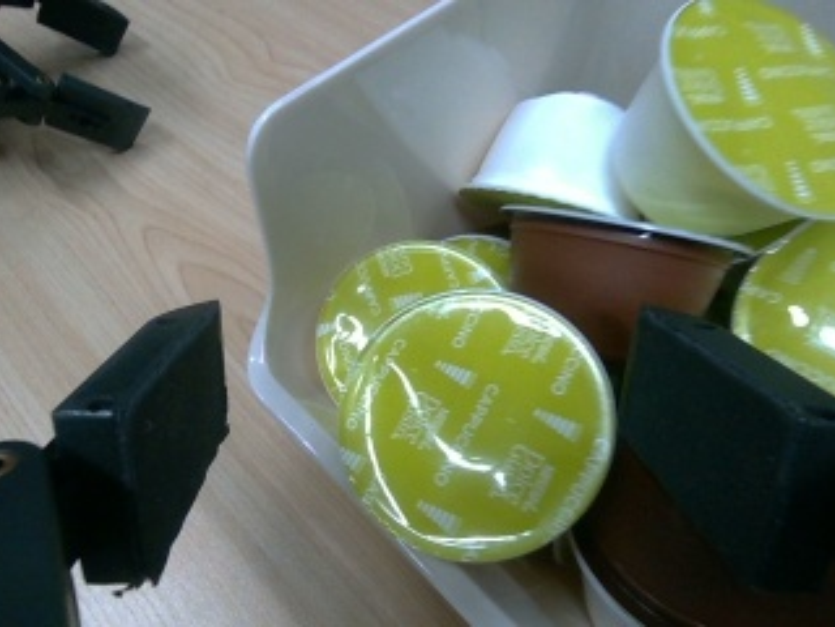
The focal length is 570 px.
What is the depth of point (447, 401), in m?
0.112
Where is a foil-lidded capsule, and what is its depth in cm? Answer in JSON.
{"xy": [473, 427], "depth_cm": 10.8}
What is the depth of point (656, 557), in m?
0.095
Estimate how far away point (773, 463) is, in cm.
6.5
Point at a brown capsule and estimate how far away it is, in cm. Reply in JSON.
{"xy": [609, 278], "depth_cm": 11.8}
